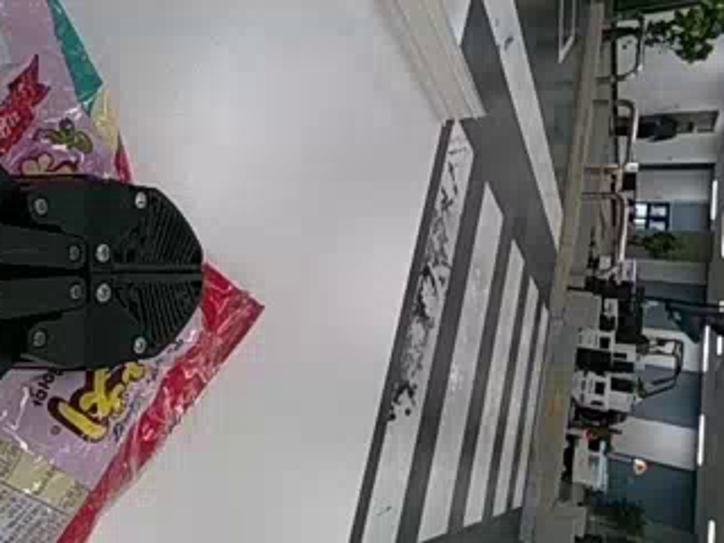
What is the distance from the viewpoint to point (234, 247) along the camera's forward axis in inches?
10.61

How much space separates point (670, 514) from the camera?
11.38 meters

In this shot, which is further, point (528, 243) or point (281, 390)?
point (528, 243)

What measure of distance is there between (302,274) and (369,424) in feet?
0.56

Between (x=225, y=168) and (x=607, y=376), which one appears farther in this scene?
(x=607, y=376)

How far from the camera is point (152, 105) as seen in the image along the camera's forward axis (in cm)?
21.9

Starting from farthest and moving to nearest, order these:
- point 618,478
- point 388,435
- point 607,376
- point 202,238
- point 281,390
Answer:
point 618,478 > point 607,376 > point 388,435 > point 281,390 > point 202,238

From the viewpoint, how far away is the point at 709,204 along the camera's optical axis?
39.451ft

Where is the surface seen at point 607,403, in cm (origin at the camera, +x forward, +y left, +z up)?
(836.9, -416.1, -224.8)

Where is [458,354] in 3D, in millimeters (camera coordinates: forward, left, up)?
(3074, -597, -515)

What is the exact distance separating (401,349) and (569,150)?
5.15 metres

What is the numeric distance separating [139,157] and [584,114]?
24.459 ft

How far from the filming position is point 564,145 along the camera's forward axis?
238.35 inches

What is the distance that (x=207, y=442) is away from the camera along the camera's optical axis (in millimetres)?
263

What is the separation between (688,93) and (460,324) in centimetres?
1042.7

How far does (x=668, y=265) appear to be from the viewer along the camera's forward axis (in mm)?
12872

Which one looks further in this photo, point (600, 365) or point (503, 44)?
point (600, 365)

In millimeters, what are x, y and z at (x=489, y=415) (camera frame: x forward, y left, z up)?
(3900, -1009, -1137)

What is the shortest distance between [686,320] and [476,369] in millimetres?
3553

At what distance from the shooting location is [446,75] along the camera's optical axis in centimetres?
45.5

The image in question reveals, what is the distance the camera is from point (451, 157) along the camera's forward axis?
2.68m

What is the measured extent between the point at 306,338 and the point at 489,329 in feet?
11.54

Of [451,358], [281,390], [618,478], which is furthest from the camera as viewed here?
[618,478]
